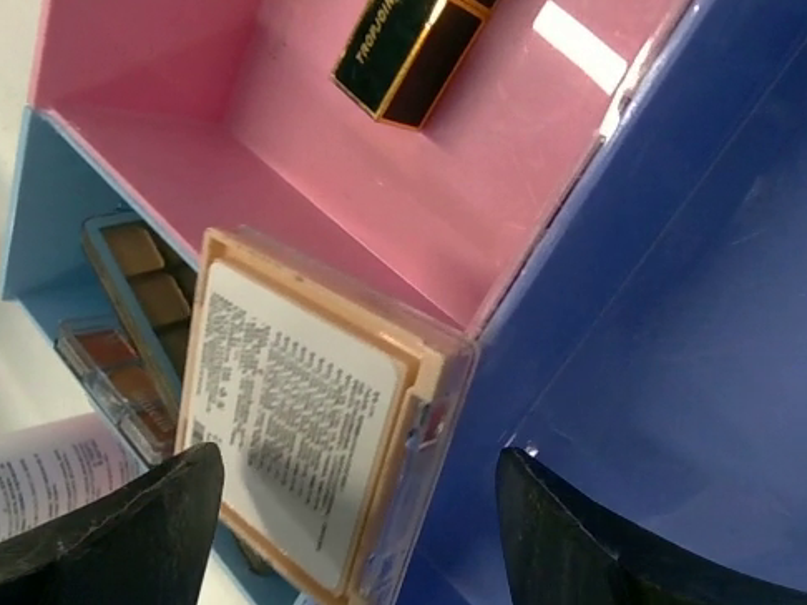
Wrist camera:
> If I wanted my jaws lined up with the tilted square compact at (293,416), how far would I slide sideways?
Approximately 1.3 cm left.
